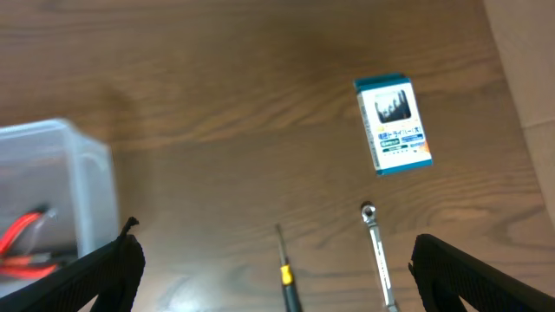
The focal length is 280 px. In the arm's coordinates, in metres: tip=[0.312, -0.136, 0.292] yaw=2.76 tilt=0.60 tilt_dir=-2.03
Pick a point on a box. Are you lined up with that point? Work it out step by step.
Box: pixel (395, 135)
Where the gripper would land if it went straight down: (263, 217)
Gap right in the picture: about 0.184 m
Gap up in the picture: about 0.115 m
Picture right, in the arm's axes = (cos(yaw), sin(yaw)) = (cos(2.76), sin(2.76)) = (-0.928, 0.372)
Picture up, in the arm's axes = (-sin(yaw), cos(yaw)) = (-0.372, -0.928)
Move = gap right * picture right + gap up * picture up = 0.184 * (-0.928, 0.372) + 0.115 * (-0.372, -0.928) = (-0.214, -0.038) m
Target = tip + move = (0.312, -0.136) + (-0.214, -0.038) = (0.098, -0.174) m
Distance to move = sqrt((-0.214)^2 + (-0.038)^2) = 0.217 m
Lined up (within 0.02 m)? 0.217 >= 0.02, so no
